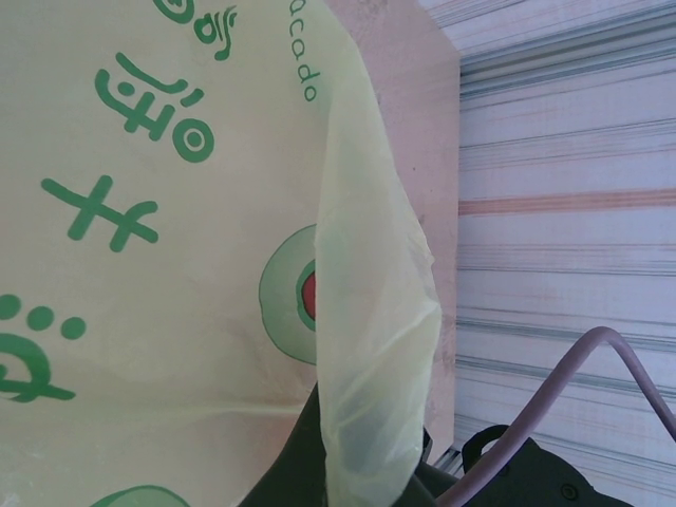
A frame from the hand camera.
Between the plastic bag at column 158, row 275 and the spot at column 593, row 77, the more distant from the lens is the spot at column 593, row 77.
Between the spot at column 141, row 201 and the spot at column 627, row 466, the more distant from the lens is the spot at column 627, row 466.
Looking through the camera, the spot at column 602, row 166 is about 66.6 cm away.
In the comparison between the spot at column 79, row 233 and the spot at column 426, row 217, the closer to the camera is the spot at column 79, row 233.
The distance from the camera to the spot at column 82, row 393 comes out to 21.5 cm.
